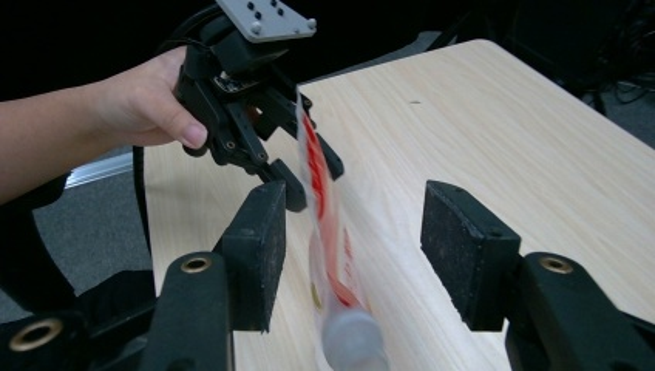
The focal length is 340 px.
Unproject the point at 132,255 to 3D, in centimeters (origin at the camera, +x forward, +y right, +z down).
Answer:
(102.4, -59.7, 21.3)

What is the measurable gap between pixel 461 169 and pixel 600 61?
138.6cm

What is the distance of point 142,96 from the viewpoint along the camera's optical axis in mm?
226

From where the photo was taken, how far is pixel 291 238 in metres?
0.350

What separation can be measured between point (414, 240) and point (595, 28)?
1.384 meters

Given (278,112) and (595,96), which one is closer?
(278,112)

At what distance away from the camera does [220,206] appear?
380 millimetres

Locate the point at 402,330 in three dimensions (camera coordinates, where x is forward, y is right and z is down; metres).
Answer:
(0.292, 0.067, 0.125)

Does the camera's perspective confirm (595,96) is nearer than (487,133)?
No

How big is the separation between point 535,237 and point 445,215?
1.041 feet

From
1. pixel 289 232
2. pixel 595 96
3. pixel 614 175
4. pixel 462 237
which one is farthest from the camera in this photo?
pixel 595 96

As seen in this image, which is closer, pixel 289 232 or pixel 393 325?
pixel 393 325

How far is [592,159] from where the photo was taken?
0.406 metres

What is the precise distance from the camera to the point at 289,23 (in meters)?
0.216

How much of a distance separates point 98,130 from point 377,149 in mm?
295

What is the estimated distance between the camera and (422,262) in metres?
0.330

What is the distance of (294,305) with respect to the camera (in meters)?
0.309

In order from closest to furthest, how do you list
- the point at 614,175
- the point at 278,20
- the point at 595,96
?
1. the point at 278,20
2. the point at 614,175
3. the point at 595,96

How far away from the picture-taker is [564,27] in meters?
1.253

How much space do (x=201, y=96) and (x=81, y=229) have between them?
1.148 meters

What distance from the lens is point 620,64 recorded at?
4.463 ft

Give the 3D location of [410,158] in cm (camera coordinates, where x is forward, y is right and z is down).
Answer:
(41.4, 10.4, -3.5)

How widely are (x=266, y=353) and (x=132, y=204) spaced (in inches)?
41.33
